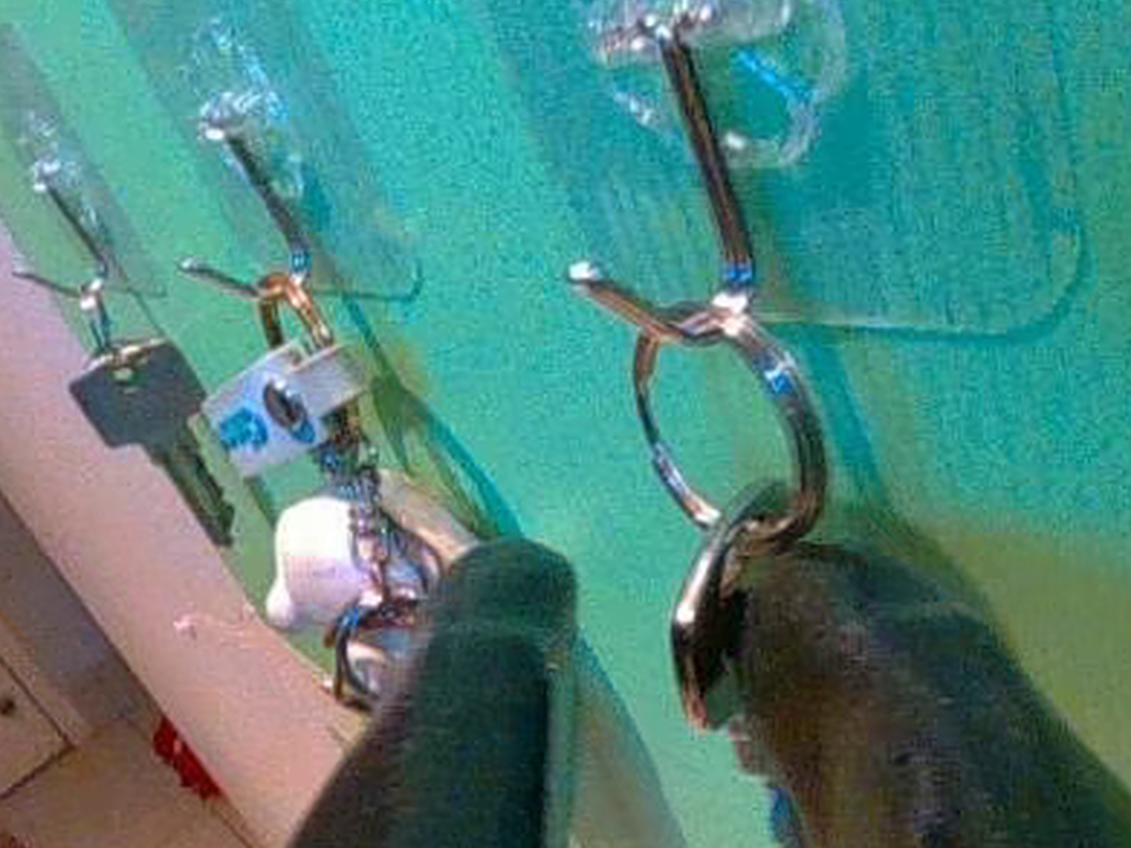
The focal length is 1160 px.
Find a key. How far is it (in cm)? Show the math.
Location: (137, 392)
Edge pixels: (111, 348), (230, 536)
Size in pixels = √((230 − 111)² + (536 − 348)²) = 222 px
True size ≈ 5.4 cm
Depth = focal length × true size / size in pixels = 1160 × 5.4 / 222 = 28.2 cm
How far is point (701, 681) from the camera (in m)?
0.116
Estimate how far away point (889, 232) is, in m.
0.090
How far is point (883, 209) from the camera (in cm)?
9.0
